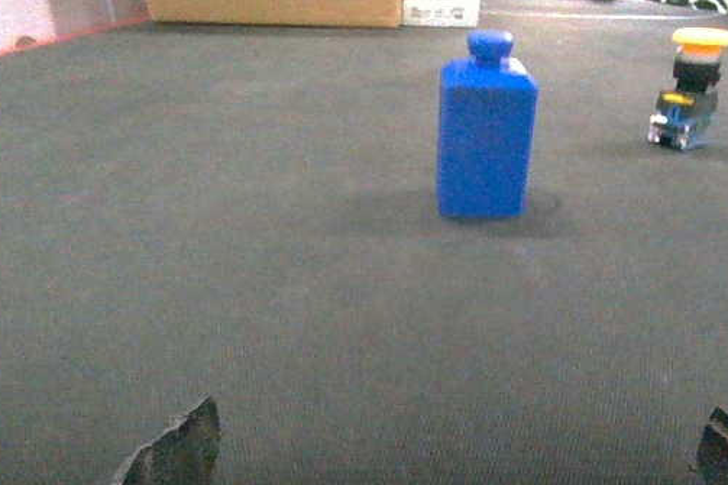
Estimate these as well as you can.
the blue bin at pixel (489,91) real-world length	4 in.
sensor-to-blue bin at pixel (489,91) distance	11 in.
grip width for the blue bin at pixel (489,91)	2 in.
